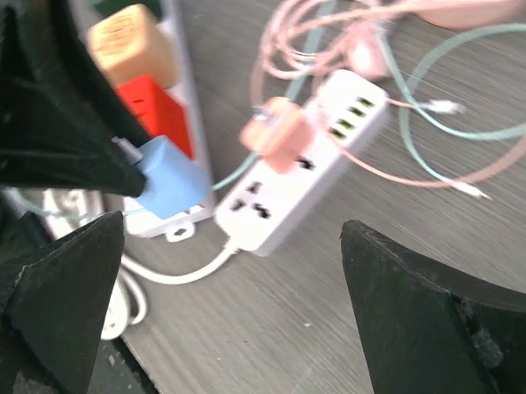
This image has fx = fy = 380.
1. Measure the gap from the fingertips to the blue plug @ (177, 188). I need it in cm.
~8.9 centimetres
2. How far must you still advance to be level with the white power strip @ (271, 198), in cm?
~9.5 centimetres
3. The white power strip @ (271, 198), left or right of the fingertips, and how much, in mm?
right: 28 millimetres
